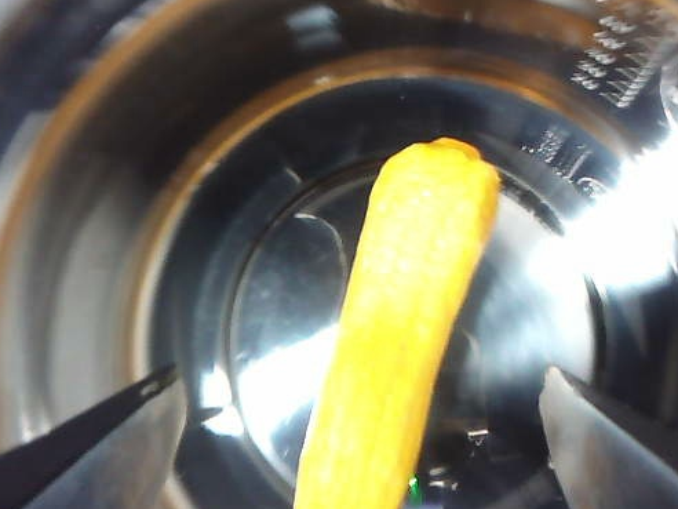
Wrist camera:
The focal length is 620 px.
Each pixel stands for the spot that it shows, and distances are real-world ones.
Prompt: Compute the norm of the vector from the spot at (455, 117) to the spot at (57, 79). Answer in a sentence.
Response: The distance is about 12.7 centimetres.

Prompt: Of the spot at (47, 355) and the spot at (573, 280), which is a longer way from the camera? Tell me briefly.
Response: Probably the spot at (573, 280).

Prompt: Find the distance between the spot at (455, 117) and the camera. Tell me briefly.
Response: 22.0 centimetres.

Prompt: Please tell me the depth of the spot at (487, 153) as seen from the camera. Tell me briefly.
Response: Maybe 22.8 centimetres.

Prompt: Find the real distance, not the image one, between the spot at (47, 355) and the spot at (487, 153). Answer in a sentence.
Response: It's about 15.9 centimetres.

